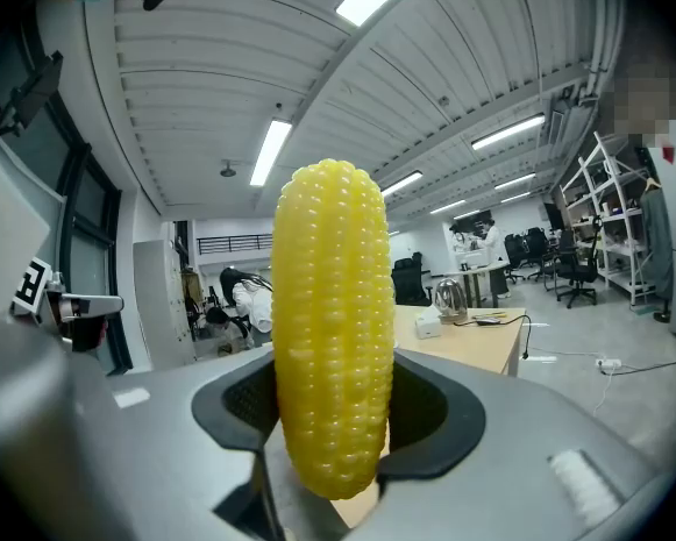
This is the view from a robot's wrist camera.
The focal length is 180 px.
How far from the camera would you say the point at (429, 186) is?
393cm
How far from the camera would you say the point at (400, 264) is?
280cm
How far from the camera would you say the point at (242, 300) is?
144cm
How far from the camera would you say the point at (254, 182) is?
206cm
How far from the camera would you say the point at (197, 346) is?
247cm
